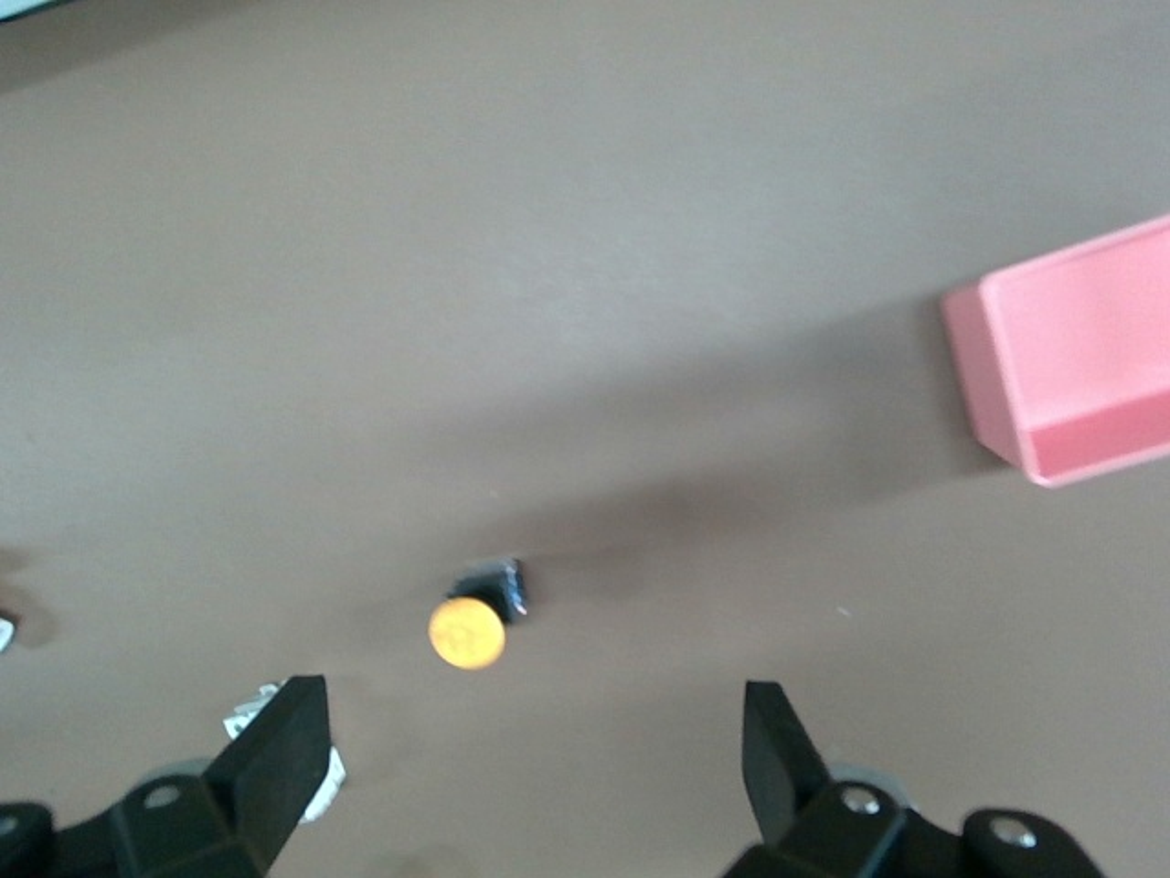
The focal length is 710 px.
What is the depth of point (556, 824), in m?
0.471
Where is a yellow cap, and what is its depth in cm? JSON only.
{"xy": [465, 630], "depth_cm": 38.0}
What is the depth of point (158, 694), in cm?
48.1
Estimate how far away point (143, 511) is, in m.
0.462
